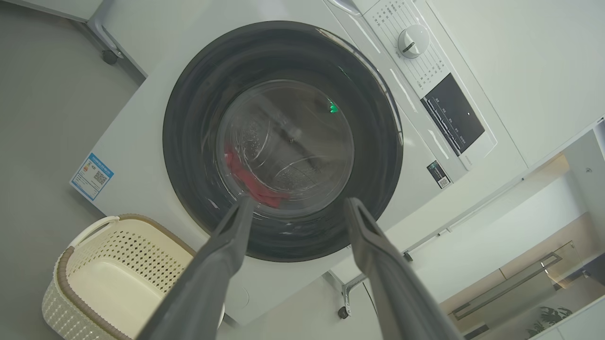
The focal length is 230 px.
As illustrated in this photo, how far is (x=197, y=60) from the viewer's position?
384 millimetres

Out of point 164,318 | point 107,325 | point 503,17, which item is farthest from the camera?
point 503,17

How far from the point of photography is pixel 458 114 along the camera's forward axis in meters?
0.43

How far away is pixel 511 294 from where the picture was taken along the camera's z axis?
2570 mm

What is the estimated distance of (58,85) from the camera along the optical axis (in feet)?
2.05

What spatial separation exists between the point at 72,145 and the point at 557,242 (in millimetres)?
3887

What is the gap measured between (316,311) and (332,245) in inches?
25.78

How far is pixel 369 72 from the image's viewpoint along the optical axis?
0.38 meters

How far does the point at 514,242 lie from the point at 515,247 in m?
0.07

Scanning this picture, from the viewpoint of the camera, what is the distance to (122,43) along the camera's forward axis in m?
0.85

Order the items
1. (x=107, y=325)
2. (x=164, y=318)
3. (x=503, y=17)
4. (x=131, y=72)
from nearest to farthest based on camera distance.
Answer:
(x=164, y=318) → (x=107, y=325) → (x=503, y=17) → (x=131, y=72)

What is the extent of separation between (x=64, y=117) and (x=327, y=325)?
3.713 ft

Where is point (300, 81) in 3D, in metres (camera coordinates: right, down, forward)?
(-0.004, -0.155, 0.429)

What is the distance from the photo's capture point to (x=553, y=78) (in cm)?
81.9

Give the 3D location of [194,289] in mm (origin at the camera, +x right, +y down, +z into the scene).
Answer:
(-36, 41, 77)

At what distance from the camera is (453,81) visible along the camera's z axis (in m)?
0.41

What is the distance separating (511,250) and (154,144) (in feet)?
11.02

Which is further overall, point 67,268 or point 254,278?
point 254,278

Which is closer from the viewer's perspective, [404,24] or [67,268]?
[67,268]

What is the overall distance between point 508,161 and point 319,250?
0.95 m

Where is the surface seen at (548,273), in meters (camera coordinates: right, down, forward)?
(2.679, 1.180, 2.399)

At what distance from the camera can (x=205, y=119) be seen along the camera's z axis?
0.43m

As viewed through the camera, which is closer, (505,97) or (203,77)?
(203,77)
